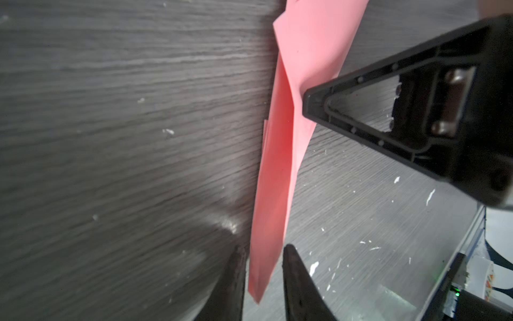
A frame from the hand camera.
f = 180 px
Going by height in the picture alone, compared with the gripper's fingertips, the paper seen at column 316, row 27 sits higher.
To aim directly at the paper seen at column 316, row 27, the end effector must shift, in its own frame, up.
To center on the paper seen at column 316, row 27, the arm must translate right.
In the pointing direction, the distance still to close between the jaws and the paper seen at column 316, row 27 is 6.5 centimeters.
